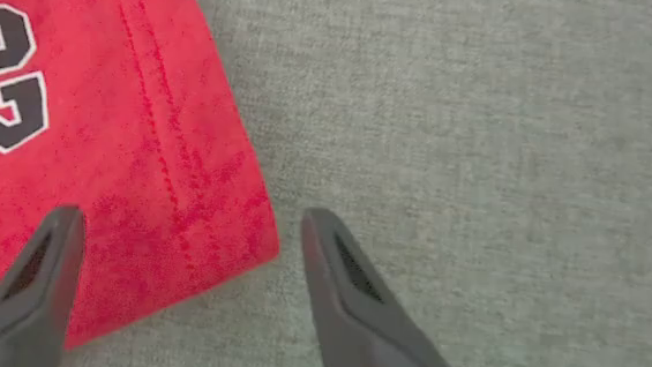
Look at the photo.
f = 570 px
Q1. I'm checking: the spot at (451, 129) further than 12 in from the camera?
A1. No

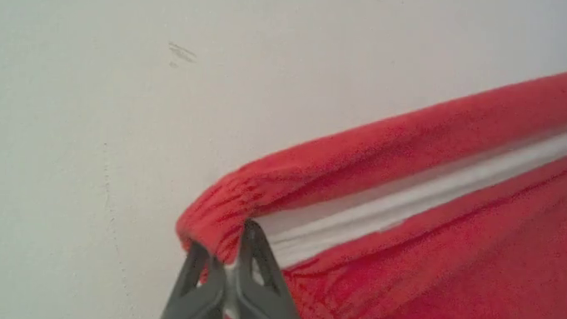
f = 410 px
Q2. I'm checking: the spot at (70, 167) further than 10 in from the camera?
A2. No

